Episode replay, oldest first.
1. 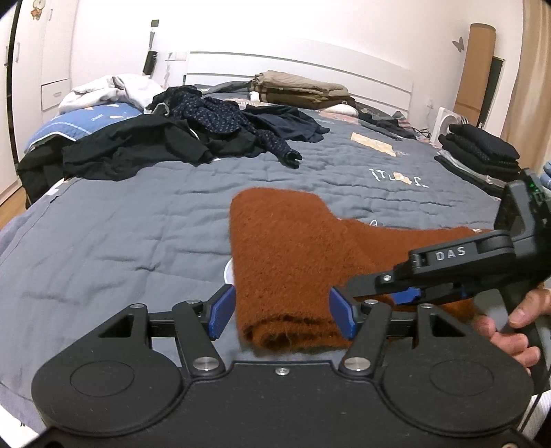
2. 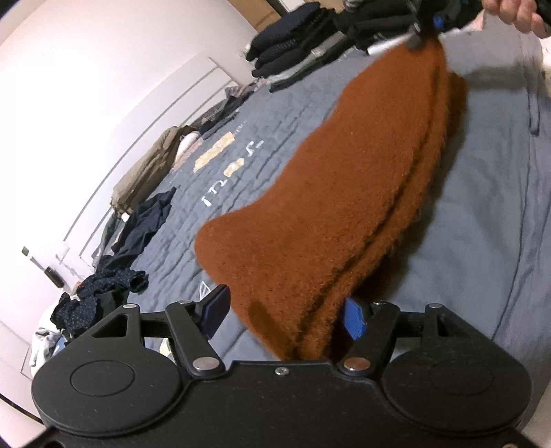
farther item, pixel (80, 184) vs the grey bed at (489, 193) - pixel (80, 184)
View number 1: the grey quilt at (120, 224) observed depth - 297 mm
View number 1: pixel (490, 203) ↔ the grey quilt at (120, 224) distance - 988 mm
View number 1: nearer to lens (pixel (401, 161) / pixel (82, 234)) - pixel (82, 234)
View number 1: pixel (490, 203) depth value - 657 mm
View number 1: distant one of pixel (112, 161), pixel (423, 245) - pixel (112, 161)
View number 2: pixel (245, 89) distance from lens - 1588 mm
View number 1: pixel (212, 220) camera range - 342 mm
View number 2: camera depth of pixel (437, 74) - 192 mm
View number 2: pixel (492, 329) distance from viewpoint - 94 mm
